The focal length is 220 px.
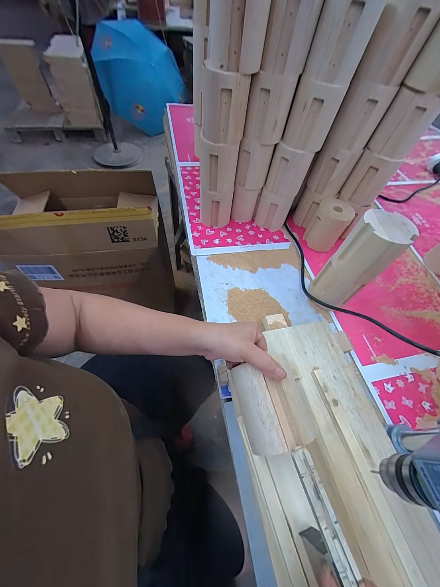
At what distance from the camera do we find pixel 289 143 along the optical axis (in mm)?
447

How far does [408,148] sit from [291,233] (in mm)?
267

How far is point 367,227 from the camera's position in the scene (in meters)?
0.335

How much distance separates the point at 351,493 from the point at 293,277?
0.374m

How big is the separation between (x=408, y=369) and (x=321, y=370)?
0.198 meters

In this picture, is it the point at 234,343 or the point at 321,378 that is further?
the point at 321,378

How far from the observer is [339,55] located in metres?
0.343

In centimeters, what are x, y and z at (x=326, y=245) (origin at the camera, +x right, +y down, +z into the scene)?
(25.8, -11.6, 54.4)

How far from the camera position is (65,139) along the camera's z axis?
2123 mm

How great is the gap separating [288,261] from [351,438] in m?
0.364

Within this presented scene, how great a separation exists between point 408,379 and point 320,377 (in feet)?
0.634

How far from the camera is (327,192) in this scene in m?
0.531

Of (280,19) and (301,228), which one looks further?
(301,228)

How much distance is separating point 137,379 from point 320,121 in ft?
1.954

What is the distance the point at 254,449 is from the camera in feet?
0.843

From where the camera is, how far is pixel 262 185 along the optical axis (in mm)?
529

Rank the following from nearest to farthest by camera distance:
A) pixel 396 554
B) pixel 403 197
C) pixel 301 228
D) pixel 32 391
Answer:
1. pixel 32 391
2. pixel 396 554
3. pixel 301 228
4. pixel 403 197

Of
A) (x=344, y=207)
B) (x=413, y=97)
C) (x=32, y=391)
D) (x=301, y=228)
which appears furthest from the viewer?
(x=301, y=228)

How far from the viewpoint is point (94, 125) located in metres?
2.191

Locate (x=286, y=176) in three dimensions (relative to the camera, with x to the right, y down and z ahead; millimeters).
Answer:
(143, -251, 481)

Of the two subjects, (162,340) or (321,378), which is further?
(321,378)

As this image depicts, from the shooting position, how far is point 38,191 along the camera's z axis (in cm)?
75.0

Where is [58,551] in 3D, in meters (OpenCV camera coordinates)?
(-0.097, 0.155, 0.135)
